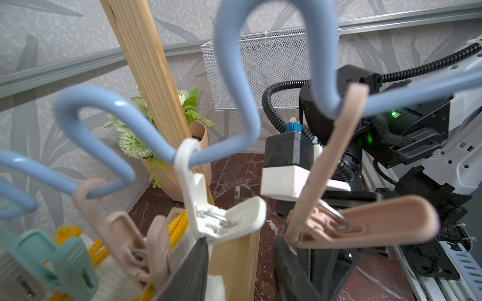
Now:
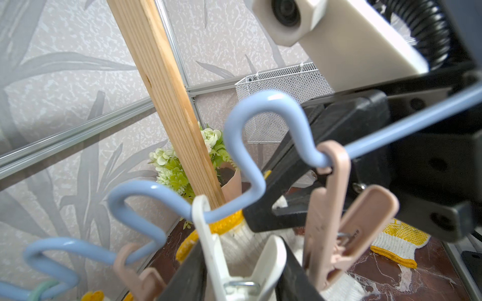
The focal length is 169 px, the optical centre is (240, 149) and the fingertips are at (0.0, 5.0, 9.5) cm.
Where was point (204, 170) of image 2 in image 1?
[177, 119]
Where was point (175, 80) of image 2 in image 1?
[144, 13]
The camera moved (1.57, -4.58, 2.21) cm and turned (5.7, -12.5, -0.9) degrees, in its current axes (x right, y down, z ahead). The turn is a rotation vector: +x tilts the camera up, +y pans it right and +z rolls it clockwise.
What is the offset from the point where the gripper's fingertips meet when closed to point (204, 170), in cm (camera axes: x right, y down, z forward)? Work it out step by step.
In image 1: (177, 119)
Lens distortion: small, but non-square pixels can throw off triangulation
Depth: about 24.6 cm
Right of the camera: about -5.2 cm
Down from the camera: about 2.8 cm
Offset = (right, down, depth) - fingertips = (-5.2, 2.8, 24.6) - (0.0, 5.0, 9.5) = (-5.2, -2.2, 15.1) cm
Between the fingers? no
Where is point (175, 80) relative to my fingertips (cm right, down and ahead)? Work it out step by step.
In image 1: (144, 13)
Lens distortion: small, but non-square pixels can throw off triangulation
Depth: about 19.1 cm
Right of the camera: about -7.4 cm
Down from the camera: about -7.3 cm
Offset = (right, down, depth) - fingertips = (-7.4, -7.3, 19.1) - (0.0, 5.0, 9.5) = (-7.4, -12.3, 9.6) cm
Between the fingers? no
